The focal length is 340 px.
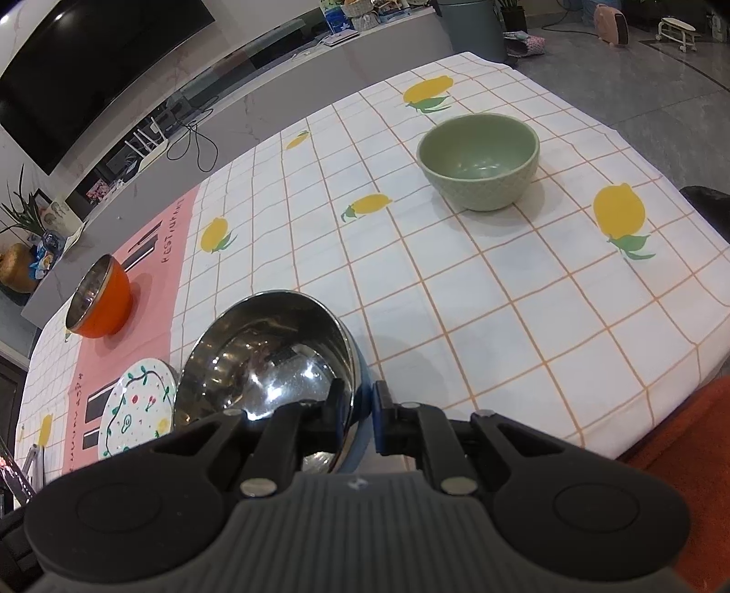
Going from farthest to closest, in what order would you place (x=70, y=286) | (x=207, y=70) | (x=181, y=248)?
(x=70, y=286) > (x=207, y=70) > (x=181, y=248)

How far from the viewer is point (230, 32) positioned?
1.122 meters

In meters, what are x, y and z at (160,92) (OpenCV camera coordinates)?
(-0.980, -1.062, 1.233)

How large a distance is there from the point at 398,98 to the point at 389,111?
0.040 m

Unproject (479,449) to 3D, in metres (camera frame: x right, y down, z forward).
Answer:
(0.030, 0.036, 0.076)

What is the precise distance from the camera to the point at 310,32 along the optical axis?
1.267 meters

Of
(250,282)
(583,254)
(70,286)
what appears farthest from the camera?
(70,286)

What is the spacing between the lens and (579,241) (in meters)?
0.213

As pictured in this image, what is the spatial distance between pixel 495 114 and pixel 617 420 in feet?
0.818

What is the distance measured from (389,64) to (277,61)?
554mm

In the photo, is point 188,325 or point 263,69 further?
point 263,69

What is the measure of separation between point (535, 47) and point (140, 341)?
1779mm

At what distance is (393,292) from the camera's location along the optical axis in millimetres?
257

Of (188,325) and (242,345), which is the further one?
(188,325)

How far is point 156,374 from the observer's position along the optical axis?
0.284 meters

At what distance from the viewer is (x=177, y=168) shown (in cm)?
133.5

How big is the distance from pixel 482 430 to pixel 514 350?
0.137 metres

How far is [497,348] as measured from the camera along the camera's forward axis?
0.202m

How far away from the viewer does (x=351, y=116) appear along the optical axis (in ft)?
1.453

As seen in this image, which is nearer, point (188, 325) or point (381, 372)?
point (381, 372)

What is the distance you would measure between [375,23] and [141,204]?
55.84 inches

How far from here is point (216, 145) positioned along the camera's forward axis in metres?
1.328

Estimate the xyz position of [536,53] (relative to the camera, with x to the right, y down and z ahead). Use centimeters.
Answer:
(82.5, -117.8, 109.1)
